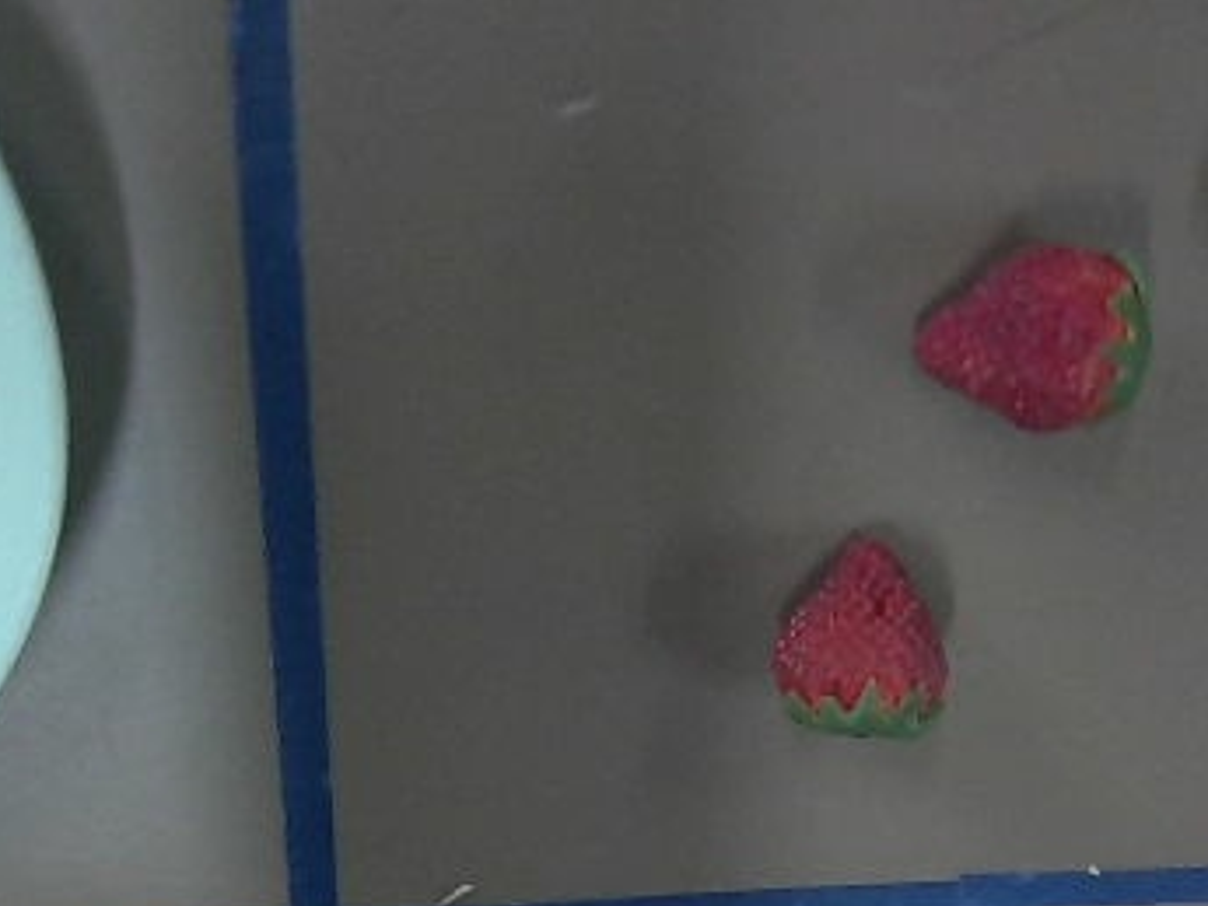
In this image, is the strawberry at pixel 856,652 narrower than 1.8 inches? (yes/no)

Yes

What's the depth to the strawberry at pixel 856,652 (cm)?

Its depth is about 29 centimeters.

